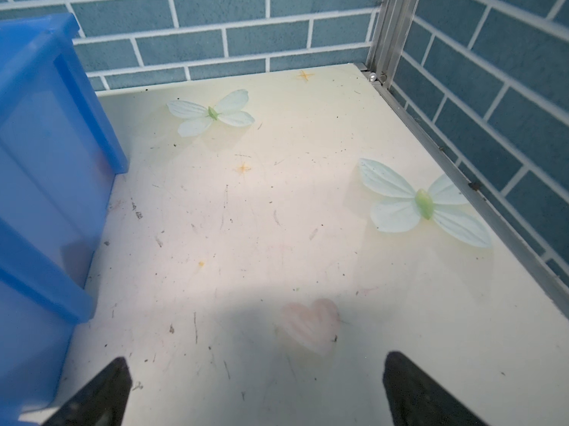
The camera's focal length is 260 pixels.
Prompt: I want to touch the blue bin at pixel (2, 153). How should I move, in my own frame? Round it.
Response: 5in left, 2in up and 2in forward

